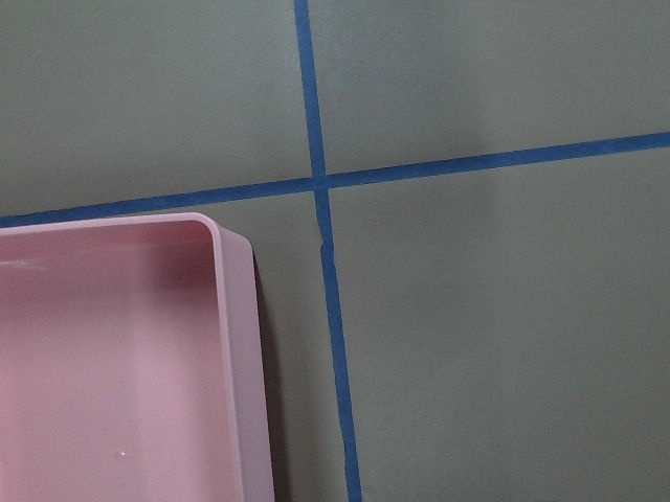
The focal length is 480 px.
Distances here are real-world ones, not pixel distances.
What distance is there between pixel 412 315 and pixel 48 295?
0.274 meters

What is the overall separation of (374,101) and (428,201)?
8.2cm

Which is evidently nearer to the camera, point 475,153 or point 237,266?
point 237,266

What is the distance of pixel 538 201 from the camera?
0.343m

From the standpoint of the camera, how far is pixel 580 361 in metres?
0.342

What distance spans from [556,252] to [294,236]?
7.36 inches

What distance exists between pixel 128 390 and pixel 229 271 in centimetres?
16.2

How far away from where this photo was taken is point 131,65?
36.3 cm

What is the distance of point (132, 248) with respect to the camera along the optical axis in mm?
358

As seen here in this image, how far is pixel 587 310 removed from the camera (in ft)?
1.119

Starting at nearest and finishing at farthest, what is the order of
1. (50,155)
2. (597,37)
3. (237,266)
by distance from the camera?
(237,266) < (597,37) < (50,155)

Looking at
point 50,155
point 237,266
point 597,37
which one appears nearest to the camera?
point 237,266

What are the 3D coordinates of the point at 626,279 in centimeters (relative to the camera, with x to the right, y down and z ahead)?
(20.4, 2.1, 33.9)

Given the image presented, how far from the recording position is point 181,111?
1.183ft

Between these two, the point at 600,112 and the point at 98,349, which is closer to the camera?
the point at 600,112

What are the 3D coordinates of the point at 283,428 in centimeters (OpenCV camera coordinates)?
(-3.9, 13.2, 35.7)

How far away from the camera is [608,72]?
13.31 inches

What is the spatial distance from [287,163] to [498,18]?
0.599 feet

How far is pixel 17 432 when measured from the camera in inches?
14.51

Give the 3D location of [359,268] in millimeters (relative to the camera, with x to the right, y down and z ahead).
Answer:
(17, 14, 352)

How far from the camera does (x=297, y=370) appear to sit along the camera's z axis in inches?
14.01

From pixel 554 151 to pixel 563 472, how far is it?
228 mm

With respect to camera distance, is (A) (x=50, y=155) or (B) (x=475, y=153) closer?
(B) (x=475, y=153)
